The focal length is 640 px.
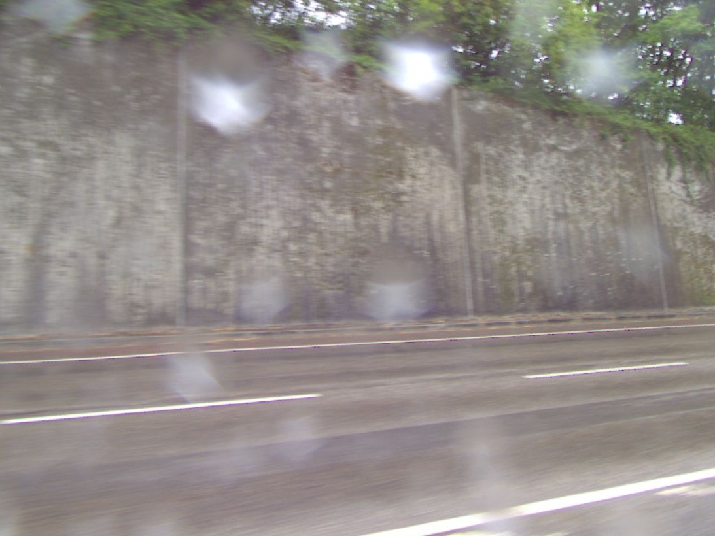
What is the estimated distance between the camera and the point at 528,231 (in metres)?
14.7

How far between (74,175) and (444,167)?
739 centimetres

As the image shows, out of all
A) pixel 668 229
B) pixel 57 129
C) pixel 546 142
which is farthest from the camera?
pixel 668 229

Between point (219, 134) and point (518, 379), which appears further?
point (219, 134)

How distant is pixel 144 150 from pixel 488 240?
24.2 ft

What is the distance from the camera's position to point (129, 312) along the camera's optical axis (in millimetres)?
10223

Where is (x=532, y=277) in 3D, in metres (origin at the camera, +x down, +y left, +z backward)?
(0.20, -3.84, -14.43)

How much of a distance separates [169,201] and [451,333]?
5387 millimetres

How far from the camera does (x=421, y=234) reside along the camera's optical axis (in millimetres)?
13235

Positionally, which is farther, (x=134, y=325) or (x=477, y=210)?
(x=477, y=210)

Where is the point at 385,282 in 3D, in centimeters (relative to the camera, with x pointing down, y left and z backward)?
(28, -54, -1260)

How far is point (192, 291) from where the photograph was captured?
35.3 ft

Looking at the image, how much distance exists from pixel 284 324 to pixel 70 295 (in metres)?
3.54

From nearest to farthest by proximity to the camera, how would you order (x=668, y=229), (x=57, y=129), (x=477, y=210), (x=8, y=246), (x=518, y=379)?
(x=518, y=379) < (x=8, y=246) < (x=57, y=129) < (x=477, y=210) < (x=668, y=229)

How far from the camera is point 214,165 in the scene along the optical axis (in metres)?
11.3

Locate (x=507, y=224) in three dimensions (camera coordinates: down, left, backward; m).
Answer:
(-0.92, -3.28, -14.34)

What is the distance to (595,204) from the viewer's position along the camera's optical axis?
15.8 m

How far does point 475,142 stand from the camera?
47.1 feet

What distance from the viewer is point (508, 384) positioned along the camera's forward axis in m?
7.57

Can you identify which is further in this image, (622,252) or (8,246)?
(622,252)

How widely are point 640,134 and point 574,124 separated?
7.74ft

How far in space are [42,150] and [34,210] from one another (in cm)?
96

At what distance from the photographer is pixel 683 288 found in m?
16.8
